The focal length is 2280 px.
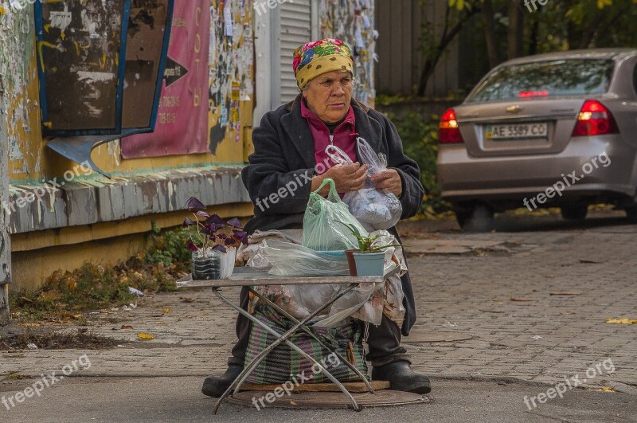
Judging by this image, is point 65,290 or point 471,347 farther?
point 65,290

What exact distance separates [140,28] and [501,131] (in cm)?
719

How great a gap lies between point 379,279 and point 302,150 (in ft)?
4.47

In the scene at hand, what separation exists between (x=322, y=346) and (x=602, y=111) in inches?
512

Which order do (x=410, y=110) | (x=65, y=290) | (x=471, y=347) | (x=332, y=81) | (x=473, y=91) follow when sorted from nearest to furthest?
1. (x=332, y=81)
2. (x=471, y=347)
3. (x=65, y=290)
4. (x=473, y=91)
5. (x=410, y=110)

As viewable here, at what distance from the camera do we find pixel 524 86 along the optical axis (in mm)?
23675

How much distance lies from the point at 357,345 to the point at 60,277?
20.5 ft

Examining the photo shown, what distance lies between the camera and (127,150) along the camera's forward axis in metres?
17.6

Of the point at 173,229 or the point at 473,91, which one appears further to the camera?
the point at 473,91

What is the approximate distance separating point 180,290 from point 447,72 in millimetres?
22327

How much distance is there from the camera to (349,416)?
9.10 metres

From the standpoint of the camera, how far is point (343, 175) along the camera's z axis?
9617mm

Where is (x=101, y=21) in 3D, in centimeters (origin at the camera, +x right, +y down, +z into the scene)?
(-147, -129, 1550)

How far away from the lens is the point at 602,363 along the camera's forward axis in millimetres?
11425

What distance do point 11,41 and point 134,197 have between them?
112 inches

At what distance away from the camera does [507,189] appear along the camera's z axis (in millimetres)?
22821

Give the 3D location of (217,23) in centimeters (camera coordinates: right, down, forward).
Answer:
(-89, -167, 2026)

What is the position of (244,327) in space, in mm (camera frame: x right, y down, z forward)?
(-332, 515, 10181)

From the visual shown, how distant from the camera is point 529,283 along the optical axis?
1727 cm

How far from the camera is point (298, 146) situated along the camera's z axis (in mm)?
10051

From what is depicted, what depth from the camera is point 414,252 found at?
68.9 ft

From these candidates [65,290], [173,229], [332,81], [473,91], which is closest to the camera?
[332,81]

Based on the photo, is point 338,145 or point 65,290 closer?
point 338,145
